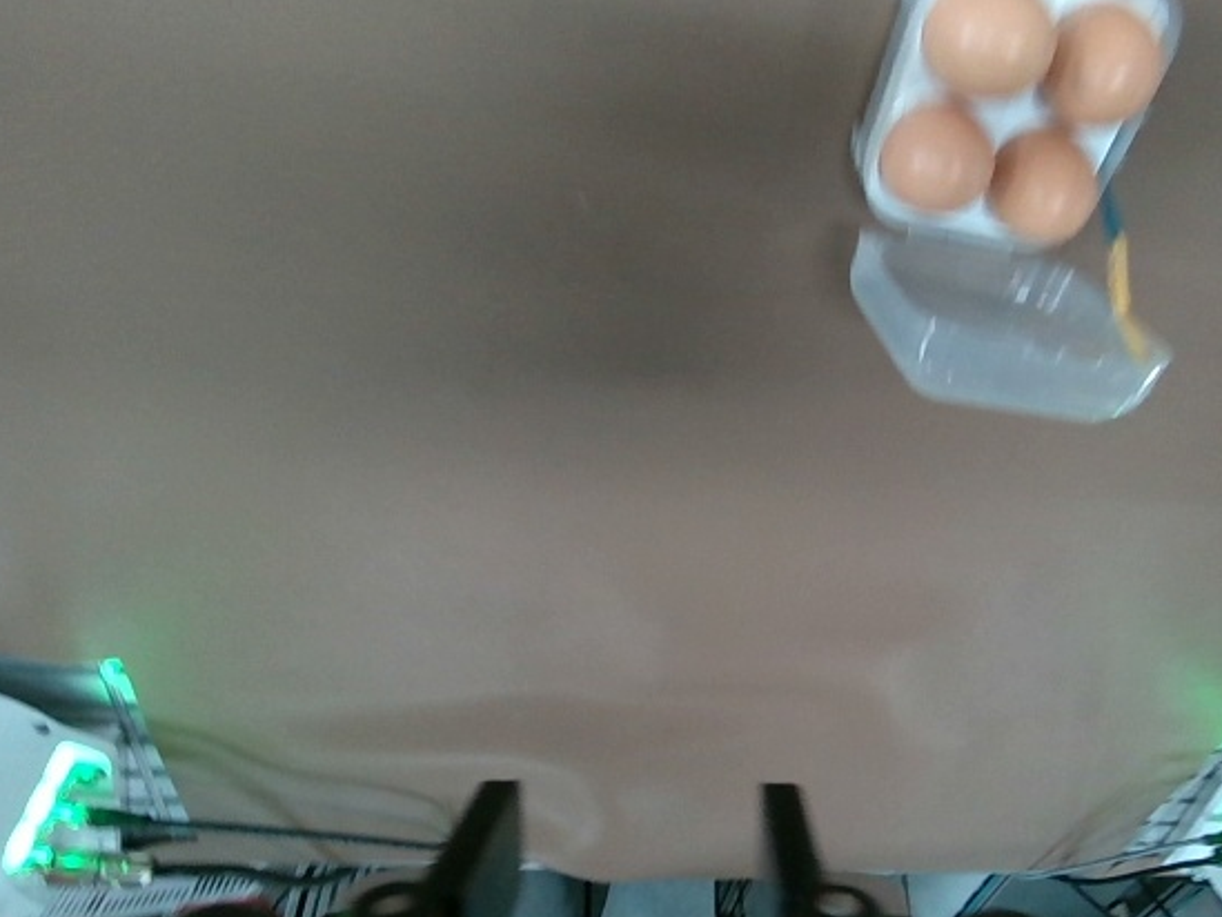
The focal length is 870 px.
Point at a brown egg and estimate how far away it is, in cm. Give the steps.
Pixel: (987, 27)
Endpoints: (924, 35), (1053, 35)
Size in pixels = 1053 − 924 = 129 px
Actual size ≈ 4.6 cm
Distance = focal length × actual size / size in pixels = 870 × 4.6 / 129 = 31.0 cm
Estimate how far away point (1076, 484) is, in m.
0.511
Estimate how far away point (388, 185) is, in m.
0.356
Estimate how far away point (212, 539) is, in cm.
47.3
